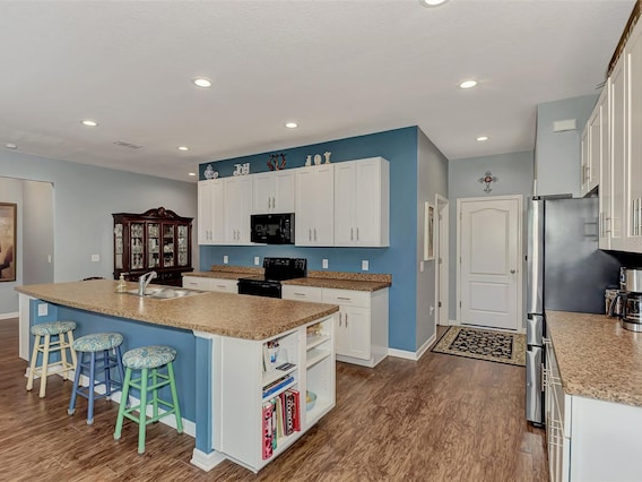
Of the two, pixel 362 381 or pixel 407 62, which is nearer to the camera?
pixel 407 62

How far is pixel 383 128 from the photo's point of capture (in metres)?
4.28

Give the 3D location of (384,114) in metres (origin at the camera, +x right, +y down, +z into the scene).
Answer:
(0.66, -1.31, 3.79)

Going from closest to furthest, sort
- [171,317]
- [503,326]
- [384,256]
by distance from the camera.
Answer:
[171,317] < [384,256] < [503,326]

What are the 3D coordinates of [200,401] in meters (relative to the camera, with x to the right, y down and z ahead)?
(-0.76, 1.01, 2.26)

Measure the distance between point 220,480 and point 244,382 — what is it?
1.97 ft

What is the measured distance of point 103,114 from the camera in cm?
375

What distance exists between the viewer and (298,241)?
188 inches

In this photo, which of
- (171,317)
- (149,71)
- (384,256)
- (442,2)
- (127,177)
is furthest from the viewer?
(127,177)

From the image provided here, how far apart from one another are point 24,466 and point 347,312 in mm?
2914

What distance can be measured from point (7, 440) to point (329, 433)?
2283 millimetres

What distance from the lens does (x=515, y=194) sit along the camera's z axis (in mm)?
5420

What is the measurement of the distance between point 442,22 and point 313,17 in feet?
2.51

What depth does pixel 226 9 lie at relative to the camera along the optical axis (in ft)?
6.65

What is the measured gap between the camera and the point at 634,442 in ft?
4.49

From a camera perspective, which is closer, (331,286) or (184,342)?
(184,342)

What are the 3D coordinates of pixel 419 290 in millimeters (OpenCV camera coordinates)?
(1193, 596, 4427)

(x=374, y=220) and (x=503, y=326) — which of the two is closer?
(x=374, y=220)

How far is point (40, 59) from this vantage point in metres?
2.56

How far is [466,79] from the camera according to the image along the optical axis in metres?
2.95

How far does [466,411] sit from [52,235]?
21.8 ft

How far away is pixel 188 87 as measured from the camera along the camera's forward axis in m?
3.07

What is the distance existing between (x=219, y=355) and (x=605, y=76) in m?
3.50
